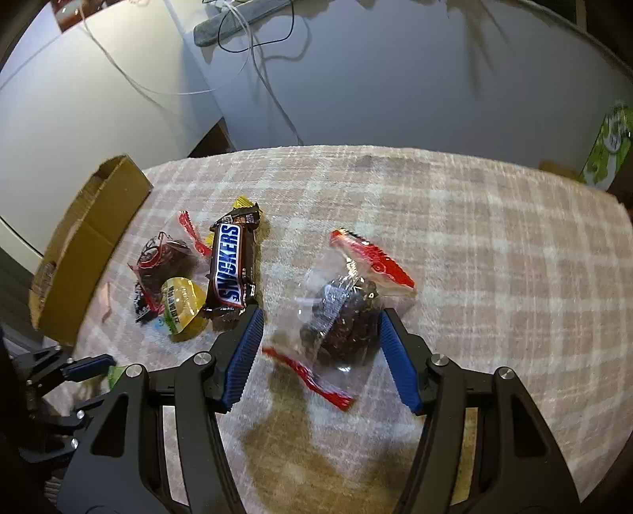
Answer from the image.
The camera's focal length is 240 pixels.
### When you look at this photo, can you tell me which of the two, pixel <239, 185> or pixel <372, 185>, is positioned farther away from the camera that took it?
pixel <239, 185>

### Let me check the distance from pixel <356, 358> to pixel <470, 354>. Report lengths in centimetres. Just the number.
6.4

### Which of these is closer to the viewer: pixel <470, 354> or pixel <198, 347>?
pixel <470, 354>

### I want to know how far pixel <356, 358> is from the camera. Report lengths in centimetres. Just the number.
11.7

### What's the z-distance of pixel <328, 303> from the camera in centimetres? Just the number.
12.3

